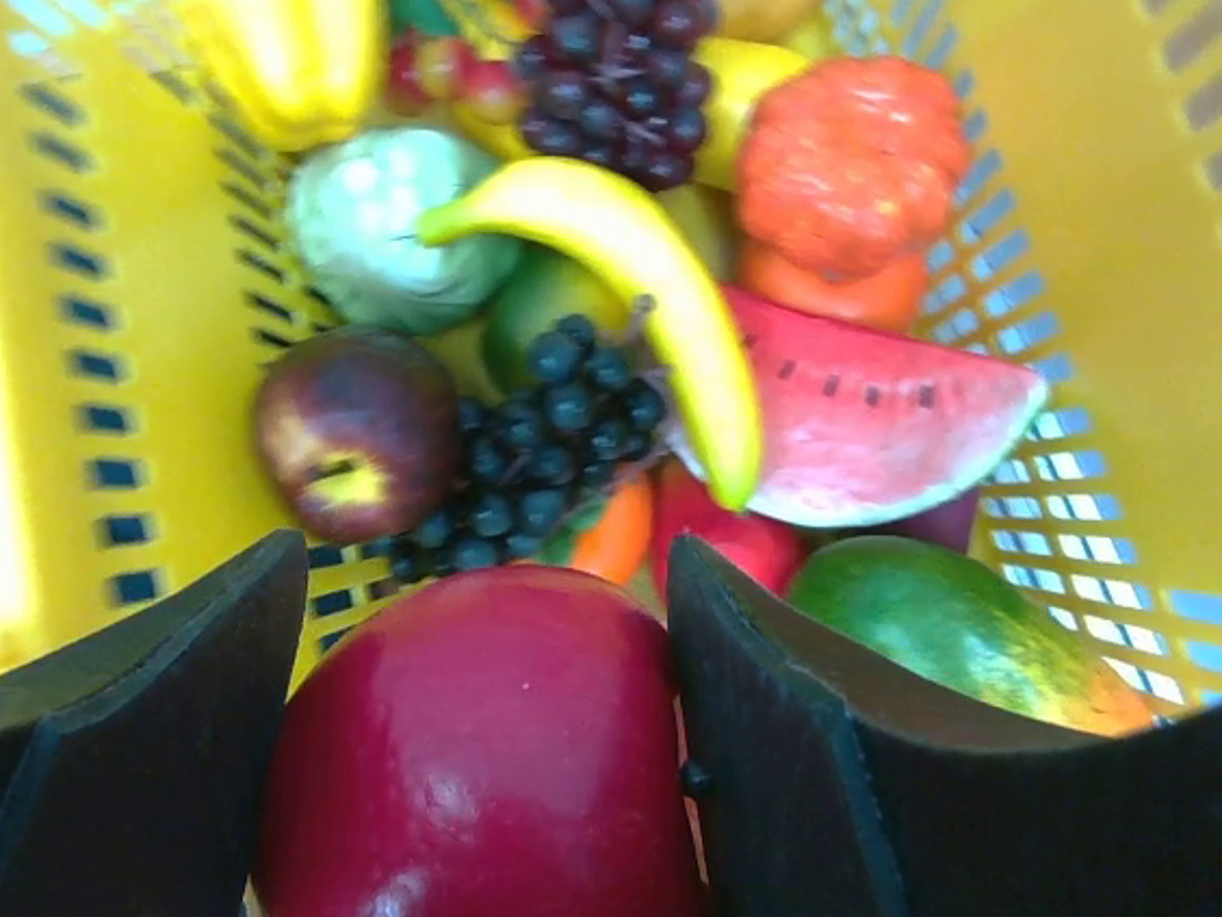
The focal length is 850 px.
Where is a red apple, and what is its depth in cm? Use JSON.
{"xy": [473, 798], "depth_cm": 10.1}
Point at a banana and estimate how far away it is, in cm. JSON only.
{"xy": [564, 202], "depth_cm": 30.8}
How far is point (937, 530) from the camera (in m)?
0.31
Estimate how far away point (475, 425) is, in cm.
31.8
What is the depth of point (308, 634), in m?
0.30
